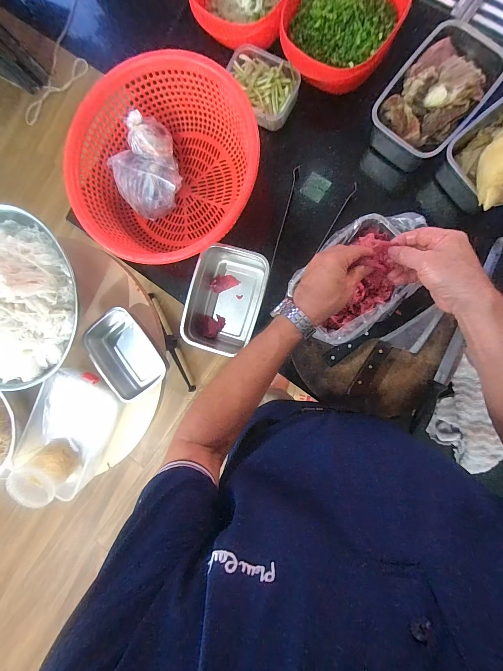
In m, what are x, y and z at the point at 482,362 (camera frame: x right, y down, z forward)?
(0.277, 0.032, 0.346)

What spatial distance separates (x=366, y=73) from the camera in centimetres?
56.0

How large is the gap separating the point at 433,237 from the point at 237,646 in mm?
453

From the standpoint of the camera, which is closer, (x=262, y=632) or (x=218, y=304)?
(x=262, y=632)

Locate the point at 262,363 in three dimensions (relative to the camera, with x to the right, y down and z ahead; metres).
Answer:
(0.014, 0.036, 0.363)

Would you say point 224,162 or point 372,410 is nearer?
point 372,410

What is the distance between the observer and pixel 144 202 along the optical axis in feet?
2.041

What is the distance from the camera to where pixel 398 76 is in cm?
51.7

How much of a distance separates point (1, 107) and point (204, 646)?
2.008m

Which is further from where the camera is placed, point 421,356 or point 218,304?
point 218,304

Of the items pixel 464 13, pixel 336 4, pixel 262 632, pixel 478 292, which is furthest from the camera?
pixel 464 13

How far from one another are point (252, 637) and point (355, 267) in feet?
1.307

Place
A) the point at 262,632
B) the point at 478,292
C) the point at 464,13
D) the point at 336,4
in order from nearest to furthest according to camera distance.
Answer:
the point at 262,632 < the point at 478,292 < the point at 336,4 < the point at 464,13

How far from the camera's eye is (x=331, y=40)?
1.791ft

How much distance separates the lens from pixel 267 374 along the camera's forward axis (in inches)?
14.61

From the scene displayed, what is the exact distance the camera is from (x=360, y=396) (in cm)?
58.6

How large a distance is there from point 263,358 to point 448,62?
23.44 inches

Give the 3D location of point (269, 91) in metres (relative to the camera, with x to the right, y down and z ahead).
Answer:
(0.035, -0.480, 0.568)

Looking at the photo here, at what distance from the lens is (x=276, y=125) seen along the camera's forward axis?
23.51 inches

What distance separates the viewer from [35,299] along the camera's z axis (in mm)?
533

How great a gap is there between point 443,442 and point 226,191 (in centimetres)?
70.0

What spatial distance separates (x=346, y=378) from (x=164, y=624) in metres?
0.501

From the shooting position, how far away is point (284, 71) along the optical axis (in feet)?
1.859
